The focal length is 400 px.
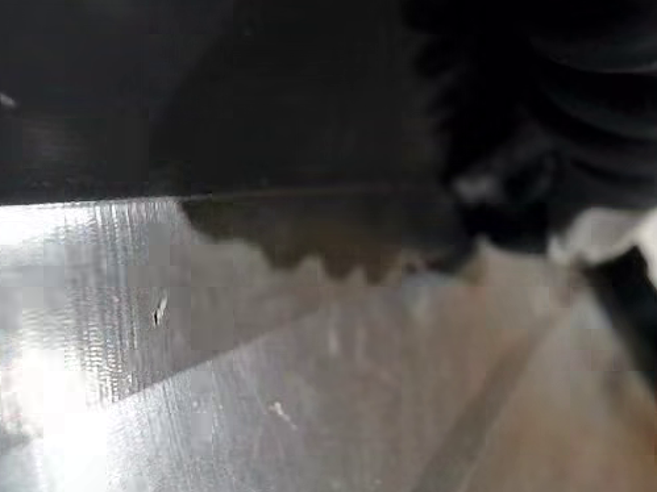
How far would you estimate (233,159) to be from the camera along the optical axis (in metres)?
0.121

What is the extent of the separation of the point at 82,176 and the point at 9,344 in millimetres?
39

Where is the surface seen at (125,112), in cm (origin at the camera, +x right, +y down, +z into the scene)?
(-4.7, -3.1, 9.6)

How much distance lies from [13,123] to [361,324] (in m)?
0.113

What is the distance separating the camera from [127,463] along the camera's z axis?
0.089 meters

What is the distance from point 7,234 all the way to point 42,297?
1.5 cm

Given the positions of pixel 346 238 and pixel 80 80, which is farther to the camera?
pixel 346 238

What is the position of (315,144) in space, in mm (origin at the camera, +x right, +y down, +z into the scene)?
(-5, -36, 144)

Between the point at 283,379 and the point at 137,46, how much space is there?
95mm

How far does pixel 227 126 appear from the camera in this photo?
4.57 inches

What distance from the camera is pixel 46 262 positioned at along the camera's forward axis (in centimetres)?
8.9

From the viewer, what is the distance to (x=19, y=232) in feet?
0.285

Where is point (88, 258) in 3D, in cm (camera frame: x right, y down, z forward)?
(-5.6, 0.3, 9.4)

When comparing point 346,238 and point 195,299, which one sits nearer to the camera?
point 195,299

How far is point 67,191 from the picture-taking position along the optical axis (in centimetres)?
9.2

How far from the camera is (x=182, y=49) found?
10.9cm

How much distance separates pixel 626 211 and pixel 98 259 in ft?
0.591

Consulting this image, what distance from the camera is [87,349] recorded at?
0.296 ft

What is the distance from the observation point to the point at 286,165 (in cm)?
13.5

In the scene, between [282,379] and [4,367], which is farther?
[282,379]
